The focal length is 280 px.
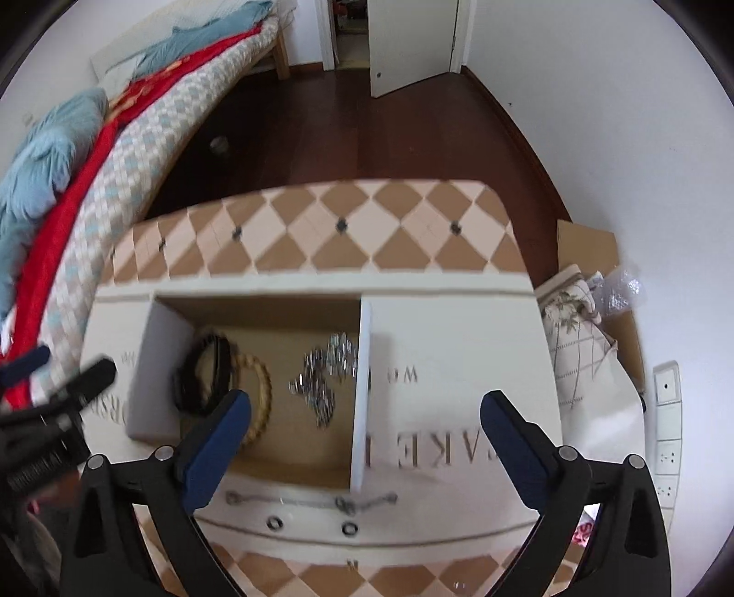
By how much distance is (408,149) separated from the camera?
98.1 centimetres

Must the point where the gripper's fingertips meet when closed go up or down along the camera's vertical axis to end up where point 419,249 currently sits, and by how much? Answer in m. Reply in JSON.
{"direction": "up", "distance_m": 0.099}

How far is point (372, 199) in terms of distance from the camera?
297mm

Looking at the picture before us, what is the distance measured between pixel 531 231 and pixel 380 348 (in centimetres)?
86.5

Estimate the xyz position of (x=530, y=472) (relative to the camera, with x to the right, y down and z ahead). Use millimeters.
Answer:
(50, 48, 65)

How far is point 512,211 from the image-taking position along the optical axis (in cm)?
85.6

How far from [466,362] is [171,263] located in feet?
1.108

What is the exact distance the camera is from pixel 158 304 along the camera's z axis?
0.625 feet

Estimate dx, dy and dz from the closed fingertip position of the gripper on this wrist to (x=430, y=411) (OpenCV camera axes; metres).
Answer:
(0.052, 0.043, 0.086)

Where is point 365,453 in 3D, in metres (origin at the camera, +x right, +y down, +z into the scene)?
(0.000, 0.111, 0.204)

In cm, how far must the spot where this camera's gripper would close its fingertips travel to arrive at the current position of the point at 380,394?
9.8

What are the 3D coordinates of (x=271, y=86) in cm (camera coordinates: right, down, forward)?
(-60.5, -146.2, 132.3)

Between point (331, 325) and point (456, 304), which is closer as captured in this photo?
point (331, 325)

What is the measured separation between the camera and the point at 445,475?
0.637 ft

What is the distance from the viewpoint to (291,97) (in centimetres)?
122.2

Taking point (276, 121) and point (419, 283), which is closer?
point (419, 283)

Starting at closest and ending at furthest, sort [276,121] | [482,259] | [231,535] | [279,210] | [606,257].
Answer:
1. [231,535]
2. [482,259]
3. [279,210]
4. [606,257]
5. [276,121]

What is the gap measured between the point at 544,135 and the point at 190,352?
4.136 feet

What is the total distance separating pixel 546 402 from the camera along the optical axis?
21.3 centimetres

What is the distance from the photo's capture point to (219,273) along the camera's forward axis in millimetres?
269

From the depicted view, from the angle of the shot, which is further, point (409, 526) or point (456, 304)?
point (456, 304)

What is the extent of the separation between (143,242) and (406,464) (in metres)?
0.416

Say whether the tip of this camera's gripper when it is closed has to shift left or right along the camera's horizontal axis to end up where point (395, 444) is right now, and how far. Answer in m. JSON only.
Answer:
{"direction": "right", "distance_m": 0.023}

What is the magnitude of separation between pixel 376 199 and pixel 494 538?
360 millimetres

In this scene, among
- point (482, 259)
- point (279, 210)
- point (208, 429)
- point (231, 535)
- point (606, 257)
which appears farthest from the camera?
point (606, 257)

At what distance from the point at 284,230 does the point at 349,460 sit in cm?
23.2

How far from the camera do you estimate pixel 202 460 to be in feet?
0.214
